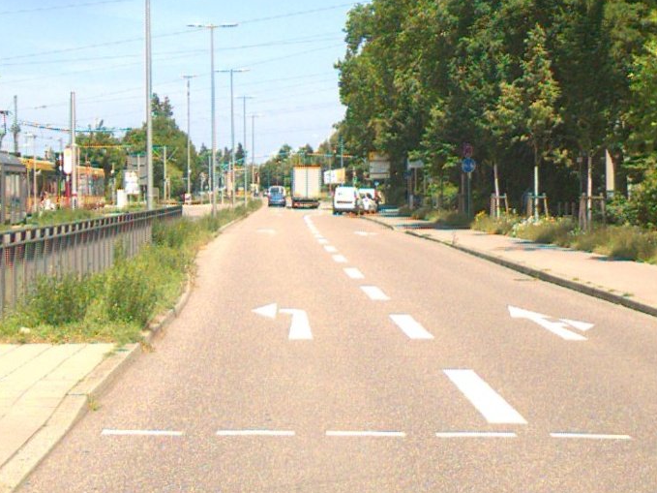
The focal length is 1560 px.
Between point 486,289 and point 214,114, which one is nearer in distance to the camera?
point 486,289

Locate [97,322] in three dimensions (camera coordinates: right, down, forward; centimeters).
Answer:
(-233, 73, 1582)

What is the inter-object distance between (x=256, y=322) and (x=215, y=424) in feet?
25.8

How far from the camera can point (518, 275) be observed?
95.7 ft

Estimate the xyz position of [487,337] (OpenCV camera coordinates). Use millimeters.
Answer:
(1666, 907, 16429)

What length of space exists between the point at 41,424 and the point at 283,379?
3.20 meters

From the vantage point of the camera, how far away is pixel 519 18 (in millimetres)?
58777

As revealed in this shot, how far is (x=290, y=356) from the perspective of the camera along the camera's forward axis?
14.4m

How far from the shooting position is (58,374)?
39.5ft

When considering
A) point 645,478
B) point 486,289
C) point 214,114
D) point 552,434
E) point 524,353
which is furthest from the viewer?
point 214,114

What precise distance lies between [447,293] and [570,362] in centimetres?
955

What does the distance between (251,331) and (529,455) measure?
8092mm

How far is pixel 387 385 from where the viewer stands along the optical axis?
12.2 m

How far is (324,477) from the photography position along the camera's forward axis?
837 cm

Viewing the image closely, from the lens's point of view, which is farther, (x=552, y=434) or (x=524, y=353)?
(x=524, y=353)

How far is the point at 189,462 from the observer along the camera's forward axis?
8791 mm

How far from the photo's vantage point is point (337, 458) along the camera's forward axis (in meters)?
8.92

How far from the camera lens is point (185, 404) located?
11040 millimetres

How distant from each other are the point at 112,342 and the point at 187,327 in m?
2.82

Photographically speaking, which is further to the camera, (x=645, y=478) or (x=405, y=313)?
(x=405, y=313)

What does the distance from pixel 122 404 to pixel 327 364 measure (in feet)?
9.78

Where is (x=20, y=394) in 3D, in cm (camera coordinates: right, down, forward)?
(-211, 97, 1077)

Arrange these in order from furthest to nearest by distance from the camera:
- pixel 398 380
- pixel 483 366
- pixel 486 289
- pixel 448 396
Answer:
pixel 486 289 > pixel 483 366 > pixel 398 380 > pixel 448 396
